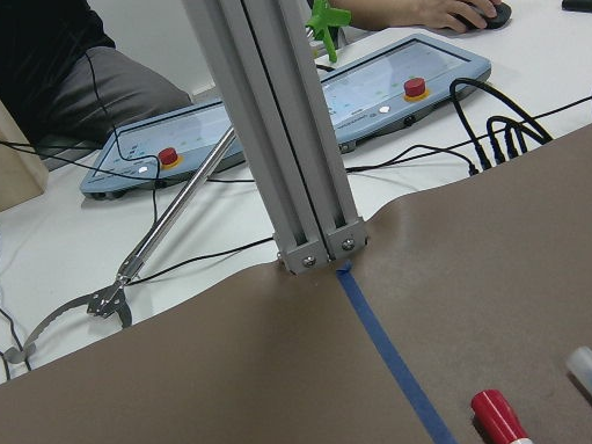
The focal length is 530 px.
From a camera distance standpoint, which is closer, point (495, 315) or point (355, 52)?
point (495, 315)

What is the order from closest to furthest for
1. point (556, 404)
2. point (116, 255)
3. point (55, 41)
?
point (556, 404) → point (116, 255) → point (55, 41)

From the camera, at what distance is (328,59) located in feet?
3.43

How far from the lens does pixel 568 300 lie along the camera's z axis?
326 millimetres

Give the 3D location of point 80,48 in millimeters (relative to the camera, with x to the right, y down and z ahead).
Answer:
(-484, -390, 1199)

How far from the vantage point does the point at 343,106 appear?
811 mm

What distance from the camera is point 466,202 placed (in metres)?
0.42

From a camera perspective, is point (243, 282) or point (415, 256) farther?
point (243, 282)

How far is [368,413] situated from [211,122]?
27.22 inches

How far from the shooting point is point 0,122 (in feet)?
2.99

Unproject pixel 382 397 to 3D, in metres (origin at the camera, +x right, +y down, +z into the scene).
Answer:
(0.050, 0.102, 0.309)

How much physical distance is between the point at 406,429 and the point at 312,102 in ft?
0.67

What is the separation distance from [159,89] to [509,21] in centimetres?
68.3

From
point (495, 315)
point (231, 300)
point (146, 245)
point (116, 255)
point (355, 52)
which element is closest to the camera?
point (495, 315)

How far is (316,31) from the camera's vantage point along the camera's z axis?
965mm

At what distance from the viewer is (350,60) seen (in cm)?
101.9

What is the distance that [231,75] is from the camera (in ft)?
1.06

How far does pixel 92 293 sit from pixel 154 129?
1.365ft

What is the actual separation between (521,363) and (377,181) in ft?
1.31

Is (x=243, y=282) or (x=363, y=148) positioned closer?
(x=243, y=282)

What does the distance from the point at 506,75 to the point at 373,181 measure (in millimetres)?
289

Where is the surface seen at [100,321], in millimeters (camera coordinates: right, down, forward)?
(-228, 116, 614)

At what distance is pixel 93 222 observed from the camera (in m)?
0.82
